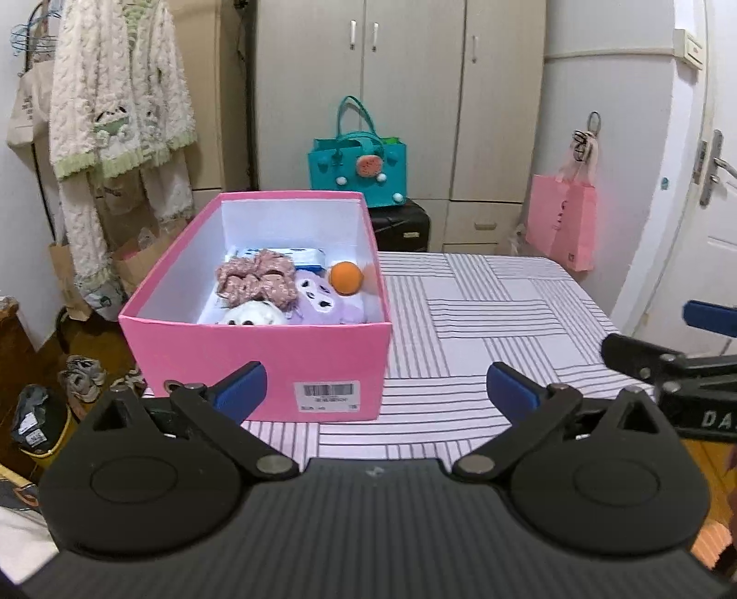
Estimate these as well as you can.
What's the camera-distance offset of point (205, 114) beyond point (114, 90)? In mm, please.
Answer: 425
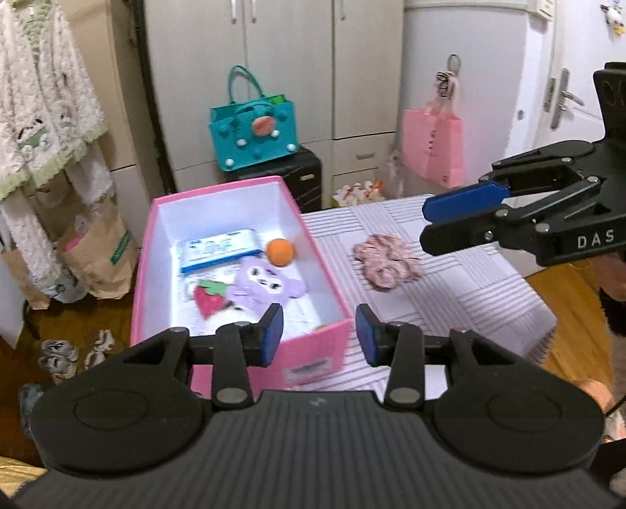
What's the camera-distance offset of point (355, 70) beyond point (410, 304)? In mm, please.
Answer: 660
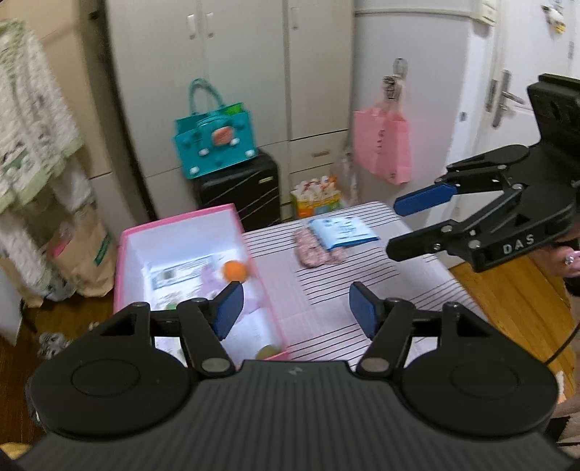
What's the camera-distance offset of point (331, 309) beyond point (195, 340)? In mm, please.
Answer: 360
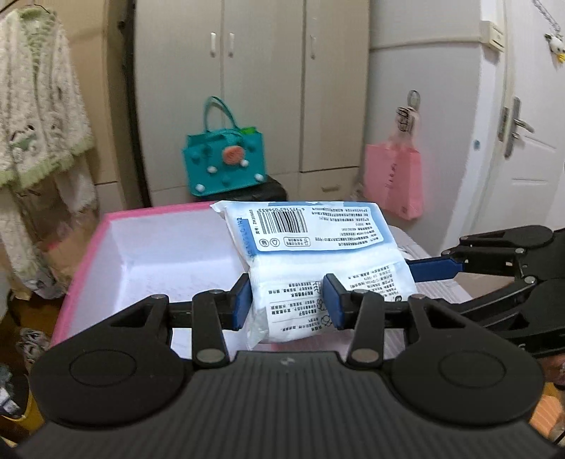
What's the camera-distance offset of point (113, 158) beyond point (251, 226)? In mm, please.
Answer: 828
